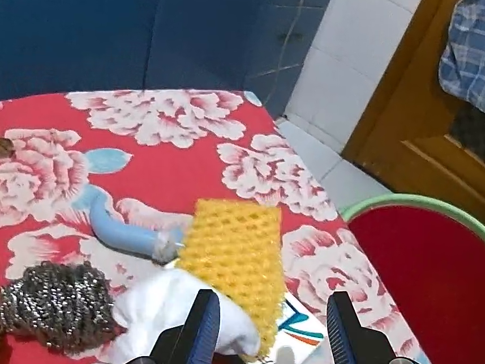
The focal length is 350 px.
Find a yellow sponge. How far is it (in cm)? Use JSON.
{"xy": [232, 245], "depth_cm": 18.2}
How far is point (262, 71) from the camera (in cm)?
105.6
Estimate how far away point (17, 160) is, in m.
0.217
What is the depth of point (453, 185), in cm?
117.7
